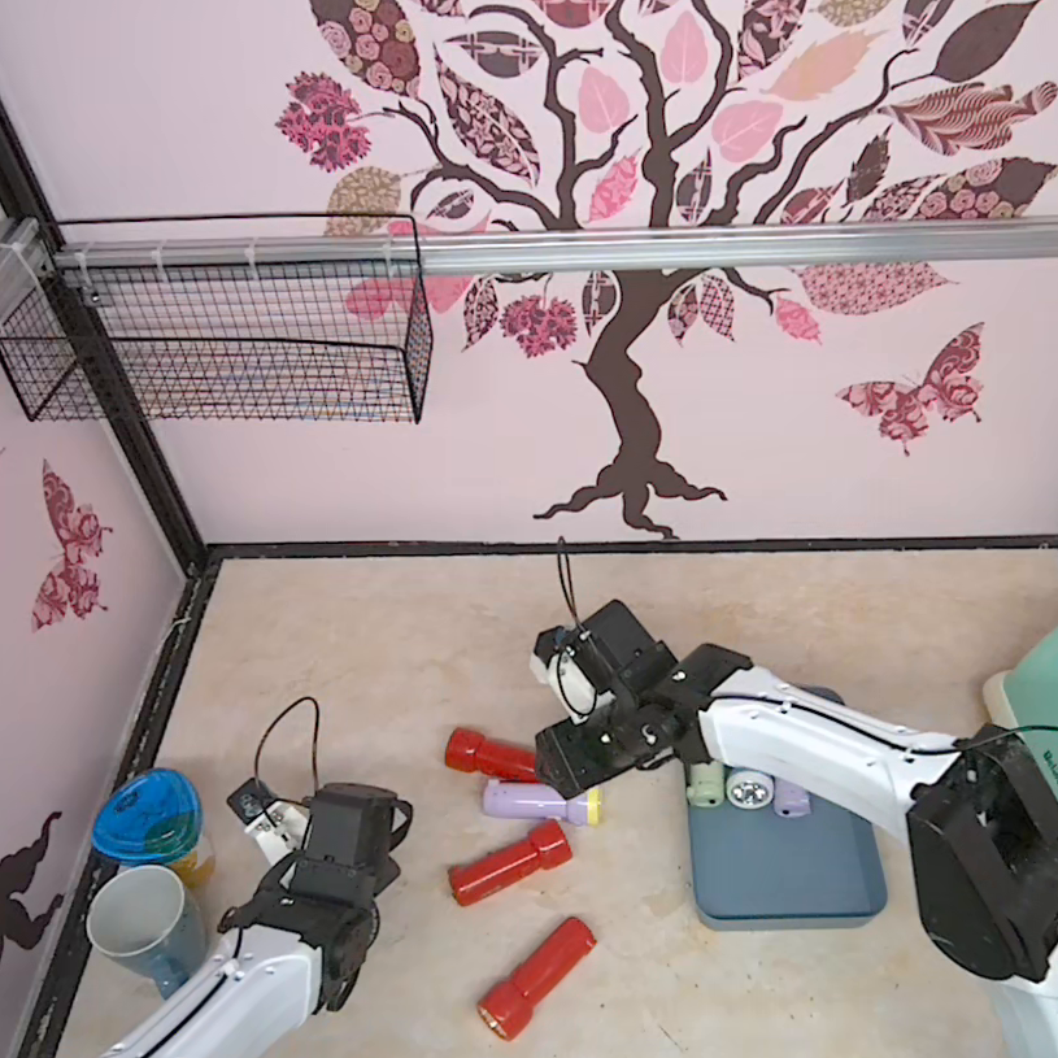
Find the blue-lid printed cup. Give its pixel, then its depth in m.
(152, 815), 0.879 m
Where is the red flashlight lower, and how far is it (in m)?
(504, 1014), 0.822 m
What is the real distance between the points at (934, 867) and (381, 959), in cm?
56.7
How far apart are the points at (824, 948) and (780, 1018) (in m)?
0.081
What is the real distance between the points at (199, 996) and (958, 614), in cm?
95.5
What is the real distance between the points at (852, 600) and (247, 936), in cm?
82.4
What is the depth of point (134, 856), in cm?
86.5
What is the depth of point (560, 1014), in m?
0.860
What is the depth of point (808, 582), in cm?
120.9
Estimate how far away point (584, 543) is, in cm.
127.6
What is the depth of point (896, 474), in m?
1.207
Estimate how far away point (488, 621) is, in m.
1.165
